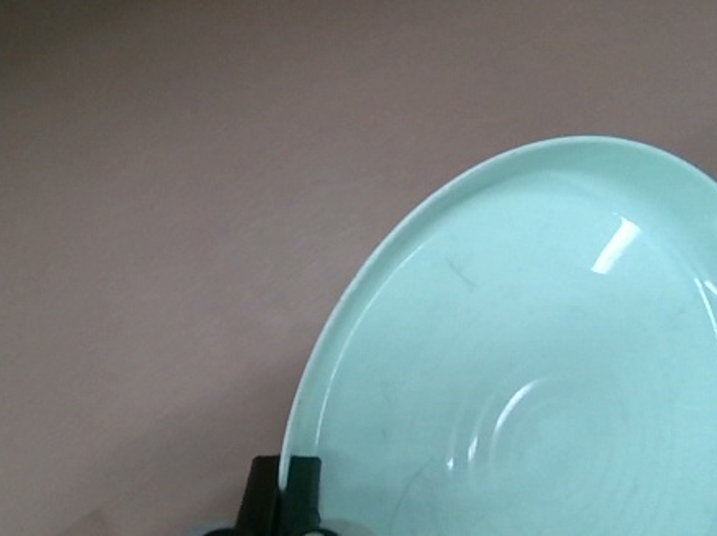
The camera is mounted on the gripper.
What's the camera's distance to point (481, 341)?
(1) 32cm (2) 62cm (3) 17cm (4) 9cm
3
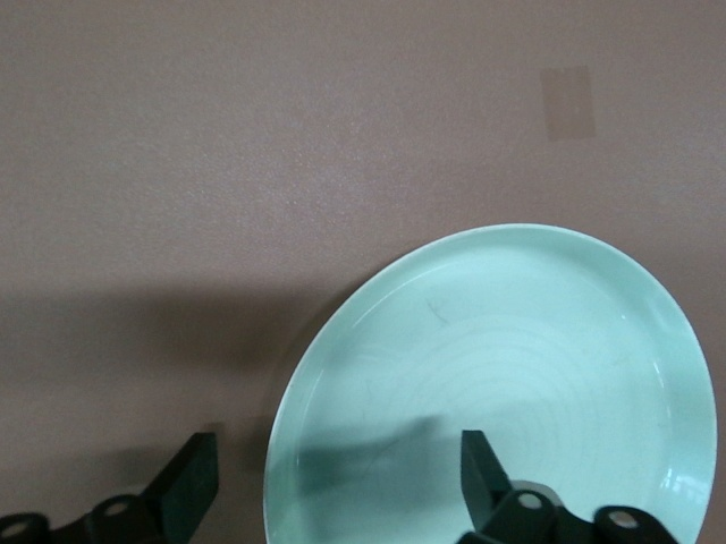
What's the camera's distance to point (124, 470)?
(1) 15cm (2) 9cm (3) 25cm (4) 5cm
1
